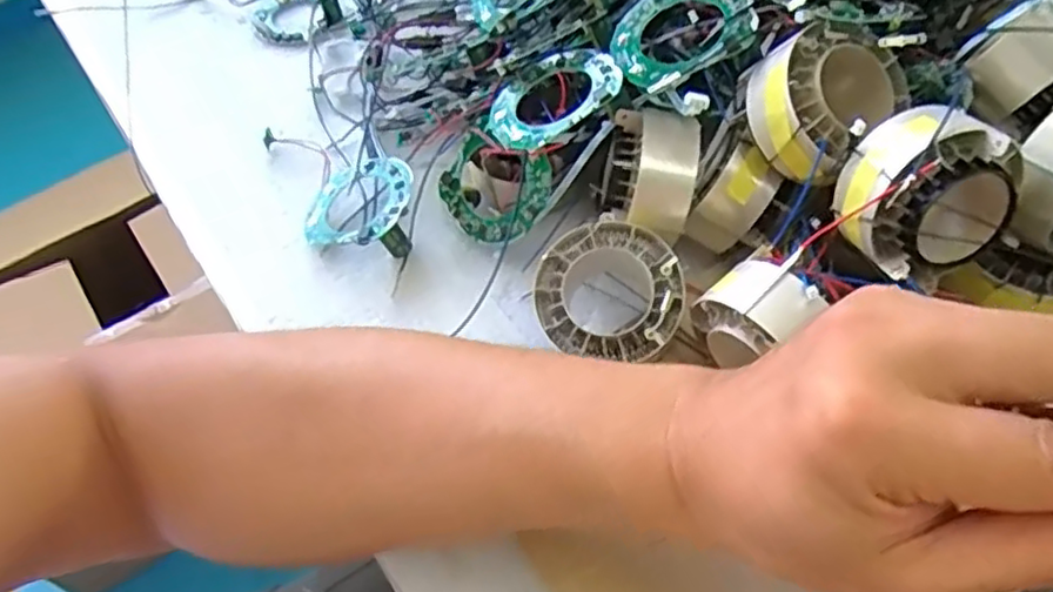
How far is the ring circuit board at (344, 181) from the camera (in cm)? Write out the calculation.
Edges: (314, 201), (409, 201)
Actual size ≈ 5.2 cm
Apparent size = 409 − 314 = 95 px
Focal length ≈ 760 px
Distance from the camera = focal length × actual size / apparent size = 760 × 5.2 / 95 = 41.6 cm
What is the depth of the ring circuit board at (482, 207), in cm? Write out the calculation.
Edges: (543, 154), (482, 242)
Actual size ≈ 5.6 cm
Apparent size = √((543 − 482)² + (242 − 154)²) = 107 px
Distance from the camera = focal length × actual size / apparent size = 760 × 5.6 / 107 = 39.8 cm
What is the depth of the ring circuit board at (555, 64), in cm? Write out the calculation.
Edges: (493, 138), (610, 55)
Actual size ≈ 6.9 cm
Apparent size = √((610 − 493)² + (138 − 55)²) = 143 px
Distance from the camera = focal length × actual size / apparent size = 760 × 6.9 / 143 = 36.7 cm
